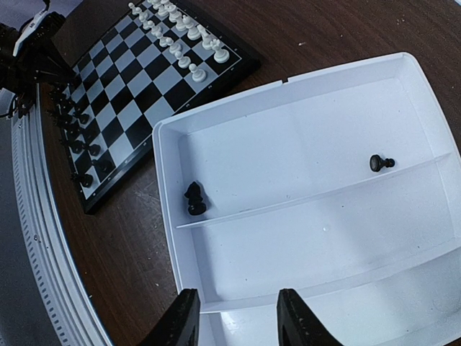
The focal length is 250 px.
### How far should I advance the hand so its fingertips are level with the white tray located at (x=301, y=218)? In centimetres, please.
11.6 centimetres along the approach axis.

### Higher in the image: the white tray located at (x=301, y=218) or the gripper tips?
In the image, the white tray located at (x=301, y=218) appears higher than the gripper tips.

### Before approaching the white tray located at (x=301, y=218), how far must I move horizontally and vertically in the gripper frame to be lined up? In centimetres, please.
Move 5.9 centimetres right and 3.7 centimetres down.

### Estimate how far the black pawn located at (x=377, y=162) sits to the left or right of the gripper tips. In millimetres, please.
Something like 125 millimetres right.

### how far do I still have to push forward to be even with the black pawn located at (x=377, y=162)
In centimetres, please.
11.8 centimetres ahead.

